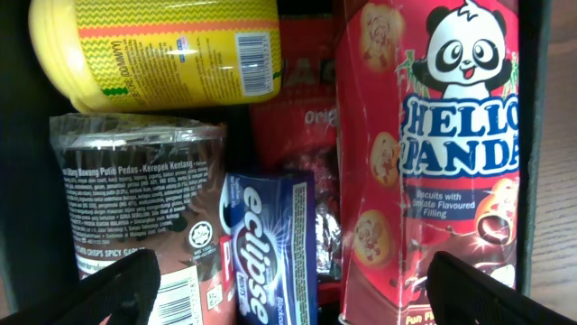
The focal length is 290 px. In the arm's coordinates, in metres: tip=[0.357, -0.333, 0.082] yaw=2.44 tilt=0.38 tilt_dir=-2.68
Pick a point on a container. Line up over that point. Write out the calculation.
Container: at (141, 54)
Spot straight below the gripper: (278, 238)
Gap right in the picture ~ -0.051 m
Gap up in the picture ~ 0.071 m
Picture right, in the arm's axes = (cos(yaw), sin(yaw)) = (cos(2.44), sin(2.44)) = (-0.764, 0.645)
Picture up, in the arm's axes = (-sin(yaw), cos(yaw)) = (-0.645, -0.764)
Move = gap right * picture right + gap up * picture up = -0.051 * (-0.764, 0.645) + 0.071 * (-0.645, -0.764) = (-0.007, -0.087) m
Goal = tip + move = (0.357, -0.333) + (-0.007, -0.087) = (0.350, -0.420) m
Distance to move = sqrt((-0.007)**2 + (-0.087)**2) = 0.087 m
Already lined up (within 0.02 m)? 0.087 >= 0.02, so no
